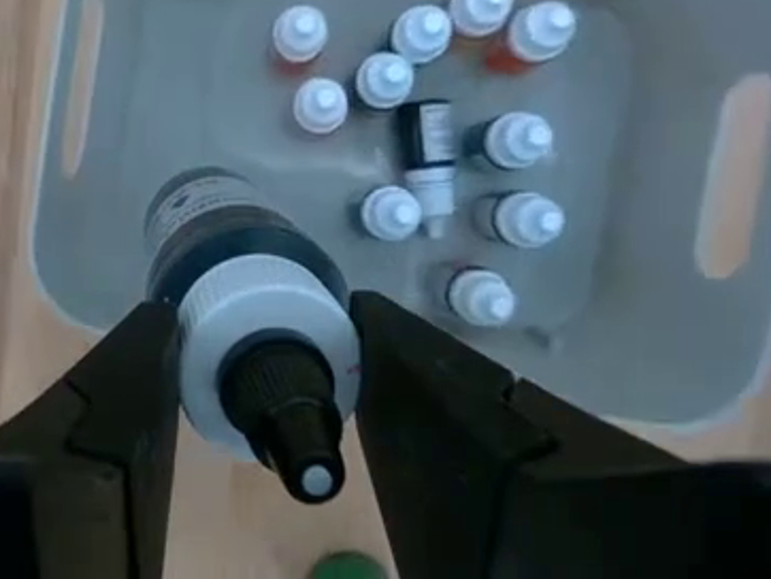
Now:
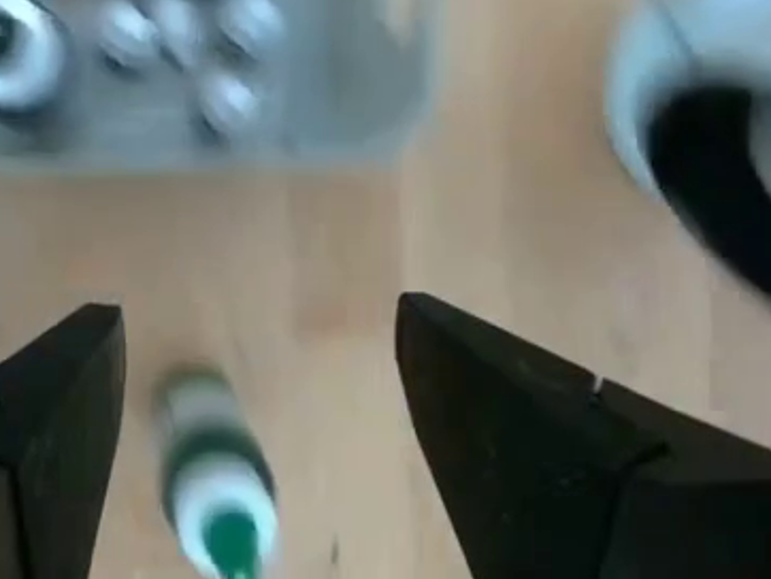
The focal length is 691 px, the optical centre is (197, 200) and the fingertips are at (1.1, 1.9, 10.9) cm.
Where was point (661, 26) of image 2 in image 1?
out of view
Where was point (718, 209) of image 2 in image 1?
out of view
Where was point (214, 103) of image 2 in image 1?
[468, 295]
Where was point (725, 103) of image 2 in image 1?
out of view
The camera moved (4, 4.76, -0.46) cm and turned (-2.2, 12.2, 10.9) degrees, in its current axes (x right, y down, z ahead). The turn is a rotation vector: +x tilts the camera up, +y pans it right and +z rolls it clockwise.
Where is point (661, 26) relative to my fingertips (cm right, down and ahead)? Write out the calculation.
Match in image 1: out of view, so can't triangulate
Estimated depth ≈ 28.3 cm
Right of the camera ≈ 19.2 cm
Down from the camera ≈ -7.2 cm
Offset = (right, down, depth) − fingertips = (19.2, -7.2, 28.3) − (1.1, 1.9, 10.9) = (18.1, -9.1, 17.4) cm
Would the fingertips close on that exact spot? no
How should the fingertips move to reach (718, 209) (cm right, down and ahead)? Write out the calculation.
Match in image 1: out of view, so can't triangulate
Estimated depth ≈ 23.2 cm
Right of the camera ≈ 17.7 cm
Down from the camera ≈ 0.3 cm
Offset = (right, down, depth) − fingertips = (17.7, 0.3, 23.2) − (1.1, 1.9, 10.9) = (16.6, -1.6, 12.3) cm
Would the fingertips close on that exact spot? no
